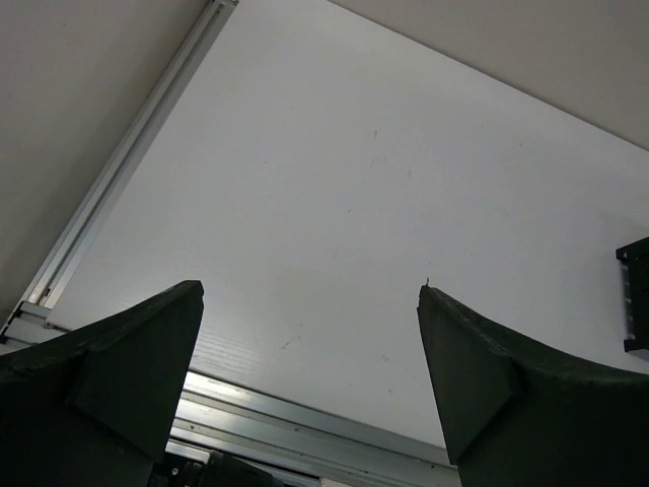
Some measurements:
depth of point (235, 46) (cm): 64.2
point (346, 226) depth value (cm): 57.2
point (109, 32) camera distance (cm): 45.9
